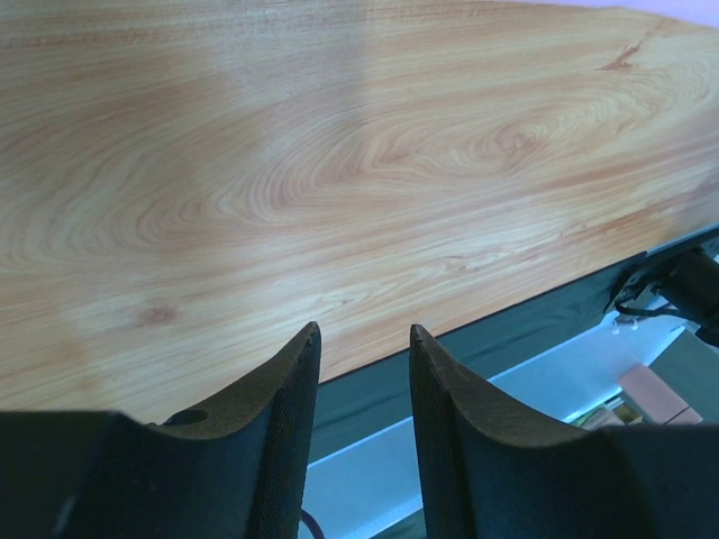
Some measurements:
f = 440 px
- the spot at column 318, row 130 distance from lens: 169 mm
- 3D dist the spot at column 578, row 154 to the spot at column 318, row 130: 176 mm
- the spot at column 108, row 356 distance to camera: 197 mm
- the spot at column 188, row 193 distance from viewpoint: 161 mm
